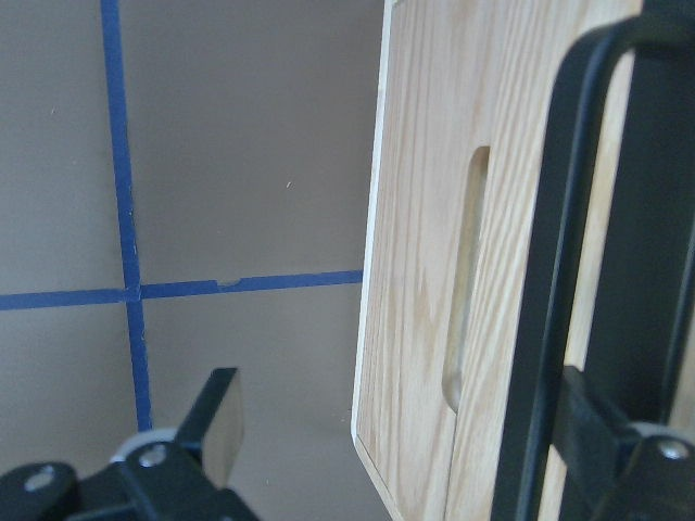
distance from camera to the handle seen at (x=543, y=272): 12.6 cm
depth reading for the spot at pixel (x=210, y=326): 35.9 cm
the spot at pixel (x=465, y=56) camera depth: 23.6 cm
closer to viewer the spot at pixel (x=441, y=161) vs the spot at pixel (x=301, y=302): The spot at pixel (x=441, y=161)
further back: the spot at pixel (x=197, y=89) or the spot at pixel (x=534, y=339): The spot at pixel (x=197, y=89)
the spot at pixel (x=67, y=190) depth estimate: 31.7 cm
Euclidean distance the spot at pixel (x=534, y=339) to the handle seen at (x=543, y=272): 1.7 cm
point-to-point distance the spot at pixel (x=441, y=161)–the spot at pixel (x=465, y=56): 5.0 cm
